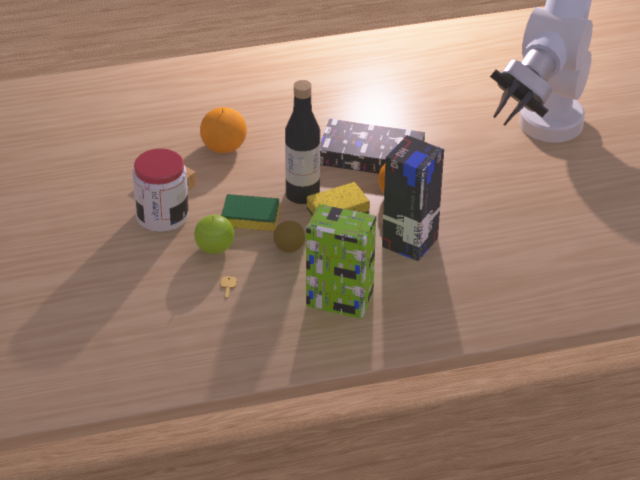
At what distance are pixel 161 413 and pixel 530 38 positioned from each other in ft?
2.944

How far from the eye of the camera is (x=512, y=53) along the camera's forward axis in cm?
323.8

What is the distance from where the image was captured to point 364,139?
2971 mm

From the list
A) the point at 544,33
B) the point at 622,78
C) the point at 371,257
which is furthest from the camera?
the point at 622,78

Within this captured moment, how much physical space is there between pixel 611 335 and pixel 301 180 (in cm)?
58.8

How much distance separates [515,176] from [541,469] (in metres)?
0.783

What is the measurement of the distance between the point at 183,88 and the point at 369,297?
0.678 m

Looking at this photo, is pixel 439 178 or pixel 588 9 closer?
pixel 439 178

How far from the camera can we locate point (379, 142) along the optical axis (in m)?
2.965

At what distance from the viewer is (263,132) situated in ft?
9.980

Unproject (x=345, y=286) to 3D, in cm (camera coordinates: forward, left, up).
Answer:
(263.7, -4.0, -7.3)

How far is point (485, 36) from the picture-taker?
3.281 metres

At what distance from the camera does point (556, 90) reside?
2.962 meters

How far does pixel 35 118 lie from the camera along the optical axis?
3069 millimetres

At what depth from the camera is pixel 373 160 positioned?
2935mm

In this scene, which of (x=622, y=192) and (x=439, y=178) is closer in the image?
(x=439, y=178)

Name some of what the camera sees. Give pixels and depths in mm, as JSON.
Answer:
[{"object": "jar", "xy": [160, 190], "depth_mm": 2764}, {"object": "ball", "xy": [289, 236], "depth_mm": 2756}]

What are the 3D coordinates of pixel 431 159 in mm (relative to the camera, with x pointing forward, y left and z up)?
(2673, -178, 129)
